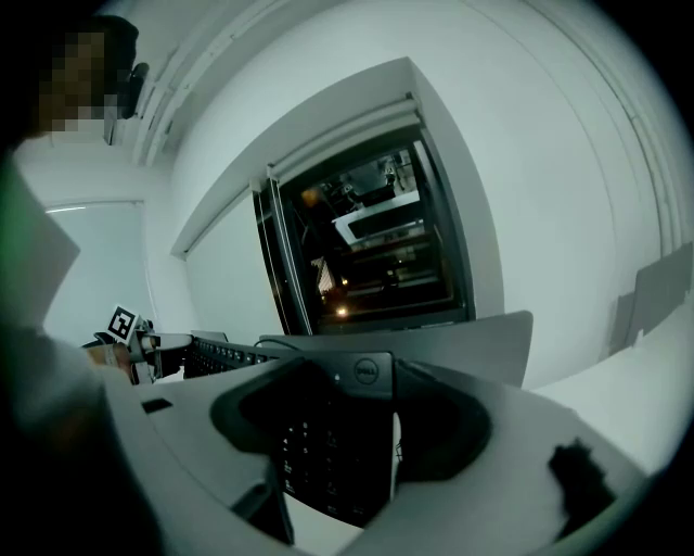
* **more distant: the spot at column 206, row 327 or the spot at column 206, row 219:** The spot at column 206, row 327.
* **camera range to the spot at column 292, row 189:** 77.8cm.
* **sensor-to-spot at column 267, row 324 distance:** 82.2cm.
* **greater camera distance (the spot at column 220, row 226, the spot at column 321, row 173):** The spot at column 220, row 226.
* **camera-to-spot at column 220, row 153 distance:** 59.6cm.
* **straight-line distance the spot at column 220, row 226 to the spot at column 220, row 153:** 46.2cm.
